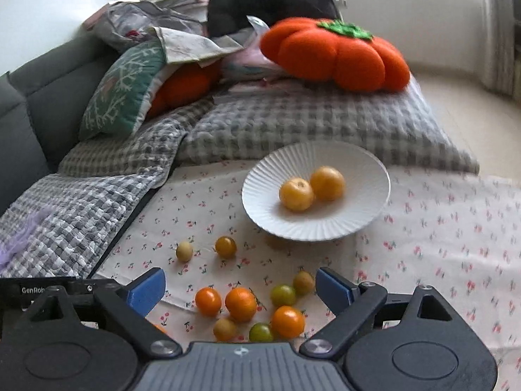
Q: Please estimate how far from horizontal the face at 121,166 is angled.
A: Approximately 41°
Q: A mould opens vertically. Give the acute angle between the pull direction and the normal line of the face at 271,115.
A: Approximately 8°
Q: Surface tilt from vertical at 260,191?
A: Approximately 63°
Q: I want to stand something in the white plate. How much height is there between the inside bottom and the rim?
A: Approximately 1.4 in
